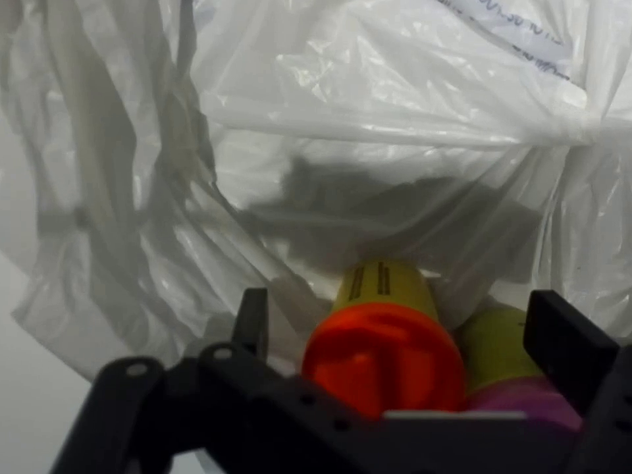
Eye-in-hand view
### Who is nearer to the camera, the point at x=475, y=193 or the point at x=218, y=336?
the point at x=475, y=193

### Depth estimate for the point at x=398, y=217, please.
18.2 cm

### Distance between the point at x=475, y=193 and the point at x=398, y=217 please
2.9 cm

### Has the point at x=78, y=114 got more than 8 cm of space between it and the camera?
yep

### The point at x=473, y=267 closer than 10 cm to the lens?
nope

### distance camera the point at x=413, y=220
18.2 cm

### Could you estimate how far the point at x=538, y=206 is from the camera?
17.4 cm

